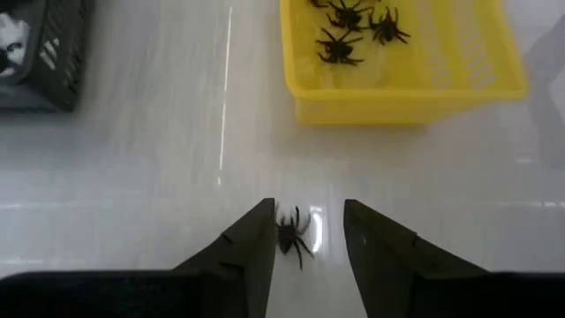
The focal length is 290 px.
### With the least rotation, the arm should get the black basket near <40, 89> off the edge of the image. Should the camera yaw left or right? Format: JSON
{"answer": "right"}

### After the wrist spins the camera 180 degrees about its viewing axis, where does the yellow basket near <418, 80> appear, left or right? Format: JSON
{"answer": "left"}

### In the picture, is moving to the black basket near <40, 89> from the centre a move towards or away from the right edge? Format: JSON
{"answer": "away from"}

